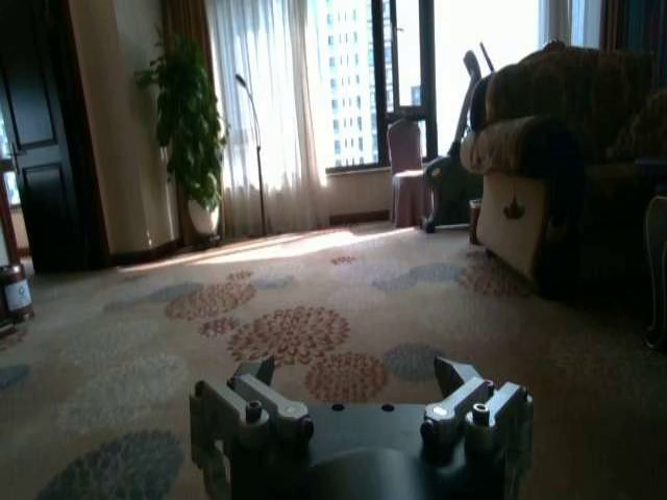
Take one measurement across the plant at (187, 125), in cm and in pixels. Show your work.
Actual span ~ 62.7 cm
Opposite edges: (157, 136), (218, 115)
Span in pixels = sqrt((218 - 157)**2 + (136 - 115)**2) = 65 px
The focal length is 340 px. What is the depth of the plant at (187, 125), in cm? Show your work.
Distance = focal length * actual span / span in pixels = 340 * 62.7 / 65 = 328.0 cm
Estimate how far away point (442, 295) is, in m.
1.831
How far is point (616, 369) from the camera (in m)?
1.110
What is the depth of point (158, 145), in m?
3.712
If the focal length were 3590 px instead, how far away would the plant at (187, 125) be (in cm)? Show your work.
Distance = focal length * actual span / span in pixels = 3590 * 62.7 / 65 = 3463.0 cm
